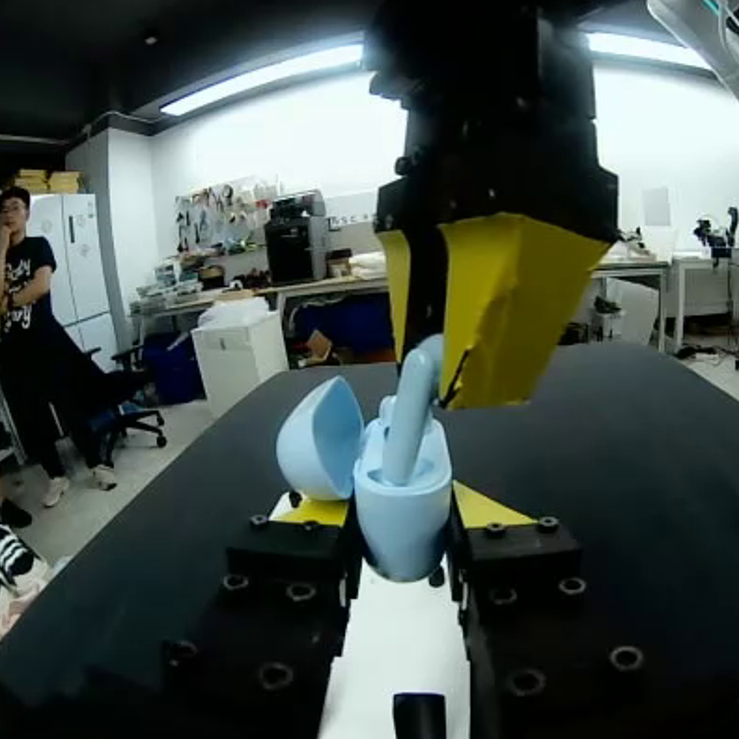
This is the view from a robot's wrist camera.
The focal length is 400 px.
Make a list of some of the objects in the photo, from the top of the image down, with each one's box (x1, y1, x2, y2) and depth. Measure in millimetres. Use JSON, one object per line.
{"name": "black 3D printer", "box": [265, 190, 328, 286], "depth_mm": 2603}
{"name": "white cabinet", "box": [60, 194, 108, 321], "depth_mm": 2408}
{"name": "white cabinet", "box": [192, 312, 289, 416], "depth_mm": 2130}
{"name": "blue plastic bin", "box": [142, 334, 203, 405], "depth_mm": 2637}
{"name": "black office chair", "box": [91, 345, 168, 467], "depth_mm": 2179}
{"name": "white sneaker", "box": [91, 465, 118, 491], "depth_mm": 1551}

